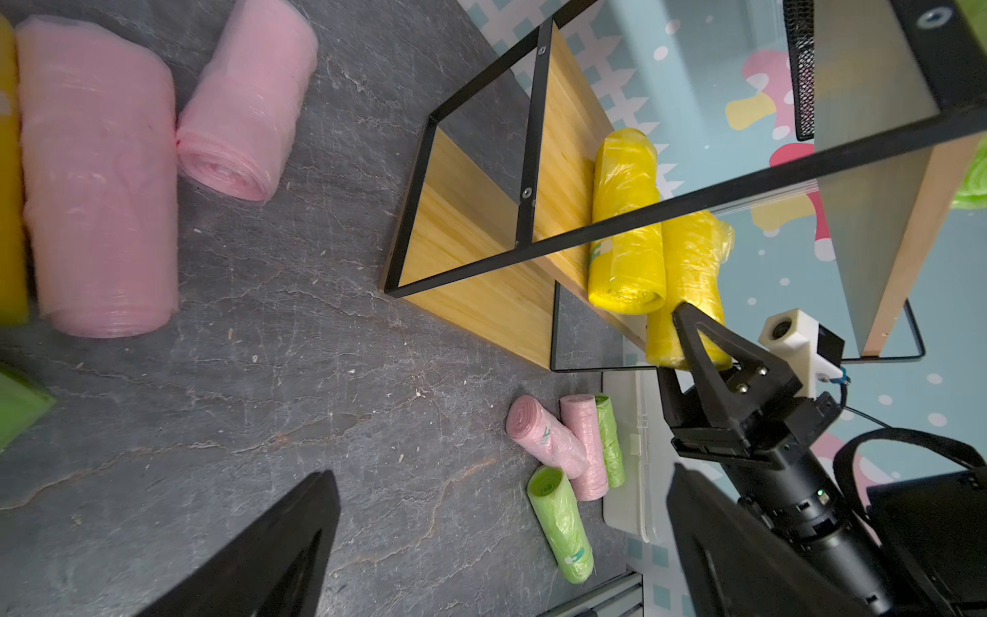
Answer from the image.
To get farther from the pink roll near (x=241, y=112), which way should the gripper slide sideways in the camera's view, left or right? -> Right.
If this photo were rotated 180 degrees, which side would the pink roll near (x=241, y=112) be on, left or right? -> Right.
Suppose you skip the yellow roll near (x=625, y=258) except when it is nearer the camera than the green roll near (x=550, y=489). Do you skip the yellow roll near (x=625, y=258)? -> No.
